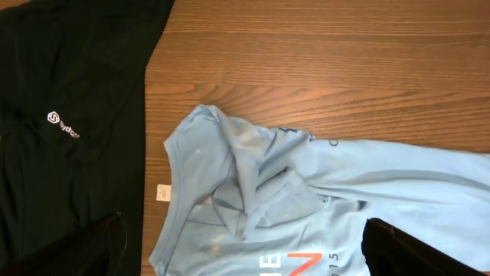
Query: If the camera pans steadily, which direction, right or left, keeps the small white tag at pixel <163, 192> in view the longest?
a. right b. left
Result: b
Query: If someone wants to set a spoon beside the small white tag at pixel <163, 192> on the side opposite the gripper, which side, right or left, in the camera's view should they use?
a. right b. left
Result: b
